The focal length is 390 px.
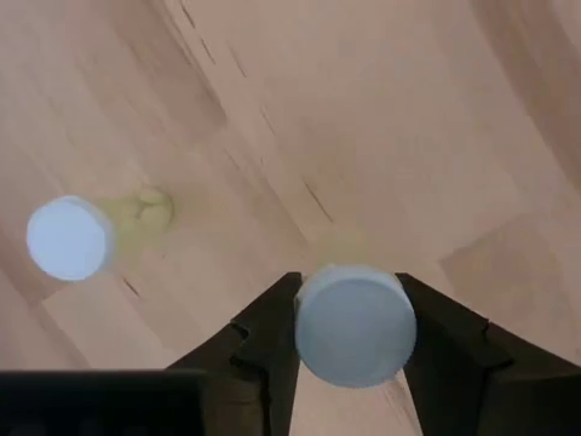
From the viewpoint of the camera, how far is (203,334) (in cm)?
19.8

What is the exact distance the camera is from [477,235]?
0.567 ft

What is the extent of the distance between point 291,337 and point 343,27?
0.443 ft

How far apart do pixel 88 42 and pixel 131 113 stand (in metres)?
0.04

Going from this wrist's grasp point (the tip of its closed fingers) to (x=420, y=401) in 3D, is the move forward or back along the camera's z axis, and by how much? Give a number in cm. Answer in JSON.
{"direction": "back", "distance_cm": 2.4}

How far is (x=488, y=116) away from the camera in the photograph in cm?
16.2

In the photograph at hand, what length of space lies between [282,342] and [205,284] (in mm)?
128

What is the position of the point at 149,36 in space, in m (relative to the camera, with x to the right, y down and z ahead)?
(-0.061, -0.079, 0.173)

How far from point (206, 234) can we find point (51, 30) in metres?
0.11

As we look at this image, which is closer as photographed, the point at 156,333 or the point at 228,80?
the point at 228,80

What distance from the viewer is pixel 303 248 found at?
18.3cm

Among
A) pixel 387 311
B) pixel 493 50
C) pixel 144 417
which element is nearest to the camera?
pixel 144 417

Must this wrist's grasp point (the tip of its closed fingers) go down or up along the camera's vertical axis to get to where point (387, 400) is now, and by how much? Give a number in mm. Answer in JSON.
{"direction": "down", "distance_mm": 73}

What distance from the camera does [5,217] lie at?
198 mm

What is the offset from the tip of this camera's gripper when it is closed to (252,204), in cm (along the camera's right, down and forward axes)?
(-3.5, -2.5, 7.4)

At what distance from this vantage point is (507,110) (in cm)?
16.1

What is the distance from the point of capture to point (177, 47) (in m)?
0.17

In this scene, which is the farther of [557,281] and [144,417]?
[557,281]

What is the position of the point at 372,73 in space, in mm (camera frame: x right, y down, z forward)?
(35, -62, 165)

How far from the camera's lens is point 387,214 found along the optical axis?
0.18 meters

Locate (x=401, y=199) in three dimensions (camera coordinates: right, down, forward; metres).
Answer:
(0.050, -0.008, 0.173)

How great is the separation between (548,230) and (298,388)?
142 millimetres

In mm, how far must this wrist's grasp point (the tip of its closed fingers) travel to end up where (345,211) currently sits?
73

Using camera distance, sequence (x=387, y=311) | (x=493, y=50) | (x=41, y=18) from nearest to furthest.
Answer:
(x=387, y=311) → (x=493, y=50) → (x=41, y=18)

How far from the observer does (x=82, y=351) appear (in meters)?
0.21

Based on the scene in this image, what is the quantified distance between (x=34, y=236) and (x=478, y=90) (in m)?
0.17

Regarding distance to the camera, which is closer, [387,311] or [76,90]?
[387,311]
